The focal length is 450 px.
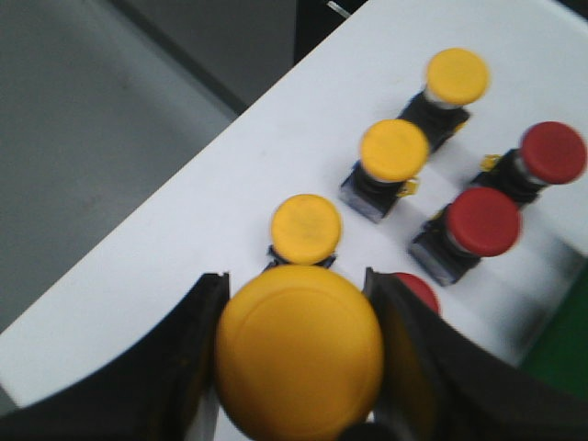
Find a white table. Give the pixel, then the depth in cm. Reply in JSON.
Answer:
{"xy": [185, 277], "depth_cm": 29.6}

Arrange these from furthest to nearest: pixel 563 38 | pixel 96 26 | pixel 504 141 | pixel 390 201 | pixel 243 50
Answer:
1. pixel 96 26
2. pixel 243 50
3. pixel 563 38
4. pixel 504 141
5. pixel 390 201

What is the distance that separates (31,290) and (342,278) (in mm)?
1123

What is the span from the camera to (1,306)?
1.02m

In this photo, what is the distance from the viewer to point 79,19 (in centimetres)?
130.3

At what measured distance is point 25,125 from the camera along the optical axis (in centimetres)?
118.2

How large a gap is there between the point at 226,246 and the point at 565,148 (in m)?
0.21

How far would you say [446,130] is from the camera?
295 mm

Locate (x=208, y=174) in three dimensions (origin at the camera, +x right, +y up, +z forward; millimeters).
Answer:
(-62, 19, 322)

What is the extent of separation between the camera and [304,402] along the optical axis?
0.09m

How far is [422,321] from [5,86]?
4.663ft

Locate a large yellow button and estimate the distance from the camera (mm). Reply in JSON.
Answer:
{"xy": [300, 349], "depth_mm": 97}

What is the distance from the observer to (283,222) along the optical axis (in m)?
0.23

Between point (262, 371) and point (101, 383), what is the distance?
0.118 feet

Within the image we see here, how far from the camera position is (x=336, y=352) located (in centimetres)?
9.8

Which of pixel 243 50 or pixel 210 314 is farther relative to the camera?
pixel 243 50

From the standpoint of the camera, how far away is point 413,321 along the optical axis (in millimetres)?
93

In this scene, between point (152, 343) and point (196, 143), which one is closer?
point (152, 343)

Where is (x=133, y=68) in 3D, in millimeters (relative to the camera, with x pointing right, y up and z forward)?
(-446, 364, 1254)
